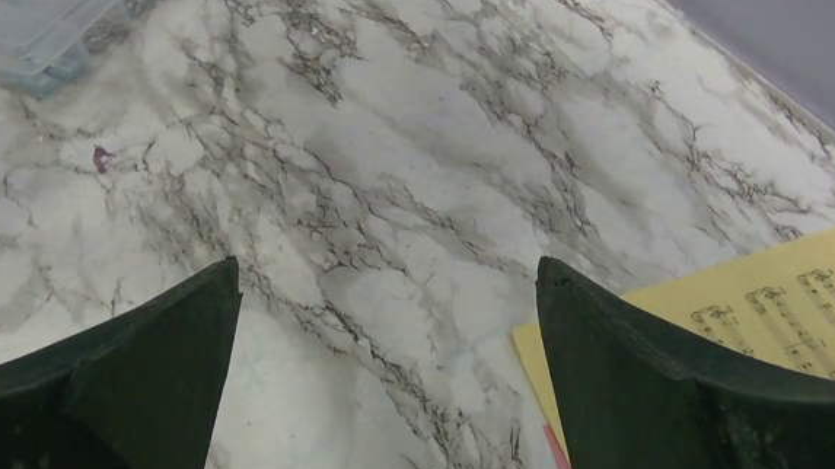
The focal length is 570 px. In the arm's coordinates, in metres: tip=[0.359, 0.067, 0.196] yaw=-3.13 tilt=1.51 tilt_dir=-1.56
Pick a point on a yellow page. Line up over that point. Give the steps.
Yellow page: at (787, 305)
Where the gripper would land: (373, 447)
Offset right in the image ≈ 0.257 m
Offset up in the image ≈ 0.085 m
Image right, in the arm's axes = (cos(yaw), sin(yaw)) = (cos(-3.13), sin(-3.13)) = (-1.000, -0.012)
Image up, in the arm's axes = (-sin(yaw), cos(yaw)) = (0.012, -1.000)
Move = offset right × image right + offset up × image up = 0.257 × (-1.000, -0.012) + 0.085 × (0.012, -1.000) = (-0.256, -0.088) m
New position = tip + move = (0.359, 0.067) + (-0.256, -0.088) = (0.103, -0.021) m
Length of the move = √((-0.256)² + (-0.088)²) = 0.271 m
Lined up before moving (within 0.02 m)? 0.271 ≥ 0.02, so no
